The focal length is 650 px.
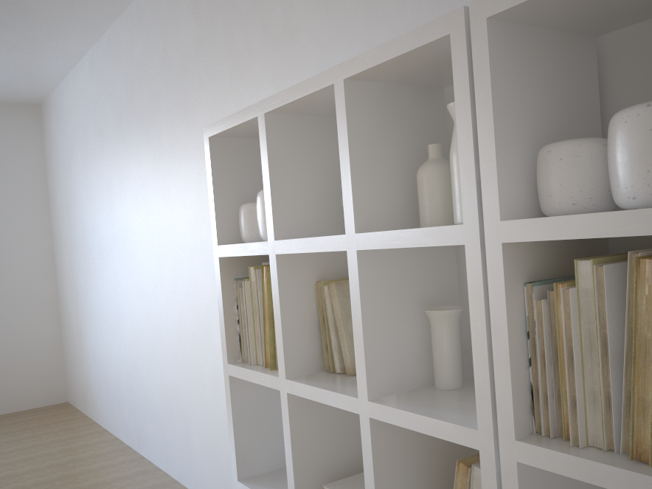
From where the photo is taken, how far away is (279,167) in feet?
6.31

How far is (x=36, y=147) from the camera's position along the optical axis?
20.0 ft

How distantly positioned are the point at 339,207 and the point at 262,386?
2.39 ft

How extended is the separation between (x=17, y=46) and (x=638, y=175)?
14.5 ft

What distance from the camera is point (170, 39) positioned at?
337 cm

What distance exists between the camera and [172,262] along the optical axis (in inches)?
141

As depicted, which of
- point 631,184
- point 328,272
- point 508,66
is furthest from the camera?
point 328,272

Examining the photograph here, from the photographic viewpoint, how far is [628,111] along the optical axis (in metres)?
1.04

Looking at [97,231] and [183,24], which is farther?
[97,231]

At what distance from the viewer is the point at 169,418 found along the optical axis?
12.5ft

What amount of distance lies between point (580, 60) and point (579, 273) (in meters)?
0.48

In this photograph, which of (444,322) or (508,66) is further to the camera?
(444,322)

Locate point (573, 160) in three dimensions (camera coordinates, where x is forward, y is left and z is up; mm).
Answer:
(1148, -432, 147)

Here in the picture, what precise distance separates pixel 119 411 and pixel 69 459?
0.48 metres

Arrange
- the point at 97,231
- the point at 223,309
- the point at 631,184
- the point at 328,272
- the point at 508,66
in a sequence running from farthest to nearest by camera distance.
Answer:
the point at 97,231 → the point at 223,309 → the point at 328,272 → the point at 508,66 → the point at 631,184

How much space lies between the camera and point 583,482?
1.31 metres

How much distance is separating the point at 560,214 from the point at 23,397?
590 centimetres

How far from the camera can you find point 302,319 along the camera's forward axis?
195cm

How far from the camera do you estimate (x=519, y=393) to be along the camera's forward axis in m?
1.22

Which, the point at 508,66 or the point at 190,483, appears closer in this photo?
the point at 508,66

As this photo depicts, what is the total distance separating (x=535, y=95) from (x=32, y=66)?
455 cm

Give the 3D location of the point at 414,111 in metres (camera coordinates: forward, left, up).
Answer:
(1.70, -0.23, 0.34)

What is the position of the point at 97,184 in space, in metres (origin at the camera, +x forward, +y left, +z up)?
(4.70, 1.64, 0.43)
